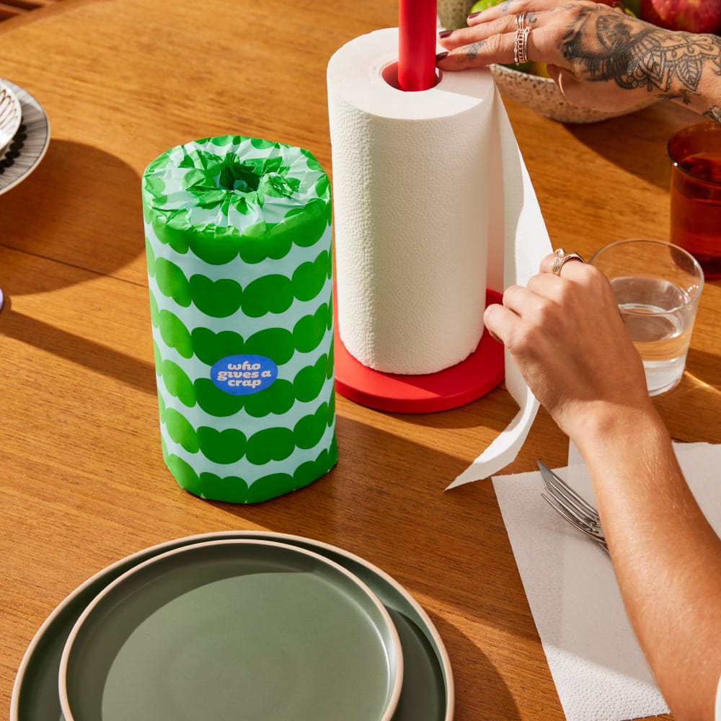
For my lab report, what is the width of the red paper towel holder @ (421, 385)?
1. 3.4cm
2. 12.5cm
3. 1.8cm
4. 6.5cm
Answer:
2.
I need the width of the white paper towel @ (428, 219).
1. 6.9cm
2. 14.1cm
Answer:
2.
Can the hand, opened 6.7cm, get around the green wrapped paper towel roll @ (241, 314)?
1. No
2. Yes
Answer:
1.
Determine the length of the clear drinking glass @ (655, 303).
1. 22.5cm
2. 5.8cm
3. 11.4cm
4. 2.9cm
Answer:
3.
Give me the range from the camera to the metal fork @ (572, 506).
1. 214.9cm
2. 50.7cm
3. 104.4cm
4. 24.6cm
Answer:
3.
